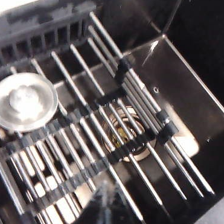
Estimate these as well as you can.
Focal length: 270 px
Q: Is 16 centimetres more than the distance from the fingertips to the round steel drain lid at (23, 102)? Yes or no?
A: No
